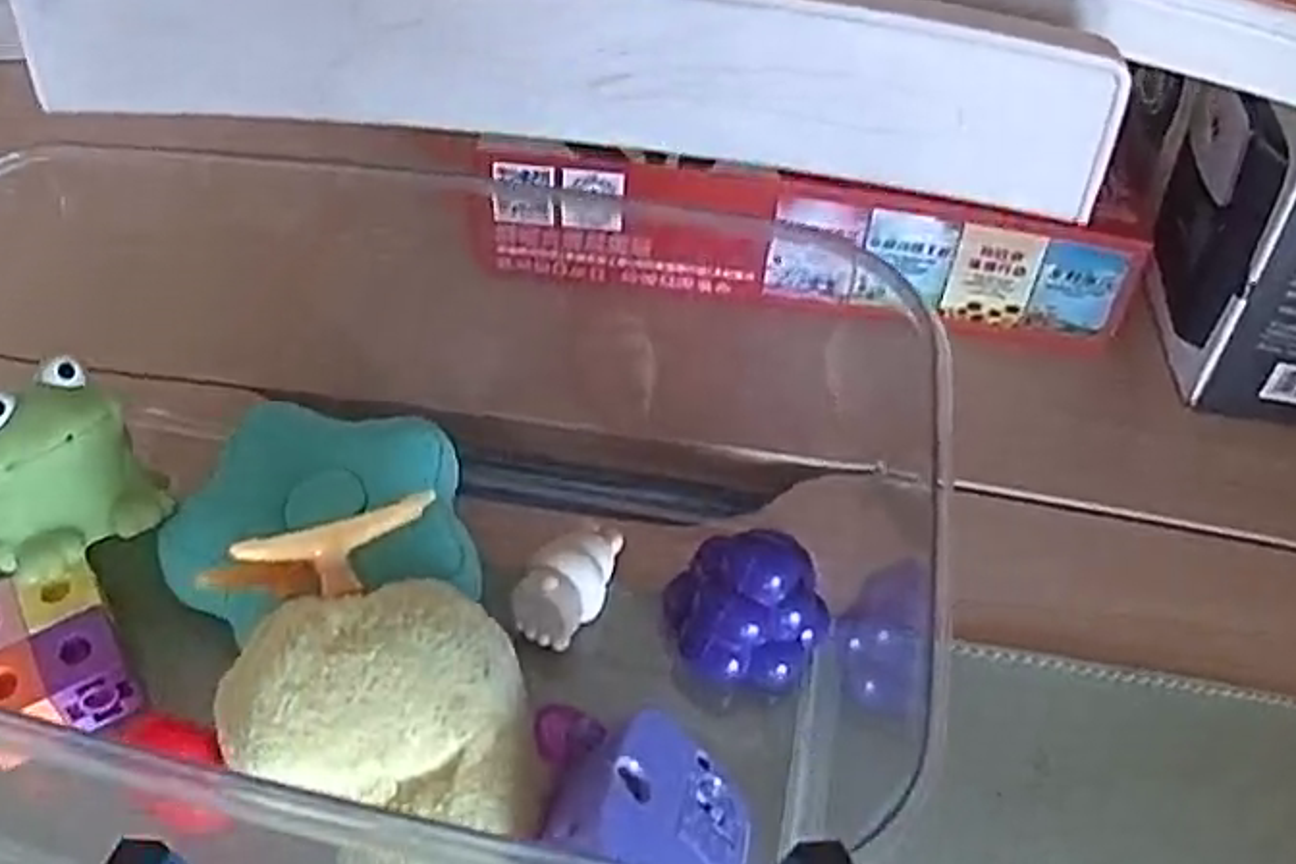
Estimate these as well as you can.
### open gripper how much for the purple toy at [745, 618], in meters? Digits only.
0.037

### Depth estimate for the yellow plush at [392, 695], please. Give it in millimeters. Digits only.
217

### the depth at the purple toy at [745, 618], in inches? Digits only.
10.5

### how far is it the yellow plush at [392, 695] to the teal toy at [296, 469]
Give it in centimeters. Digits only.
9.3

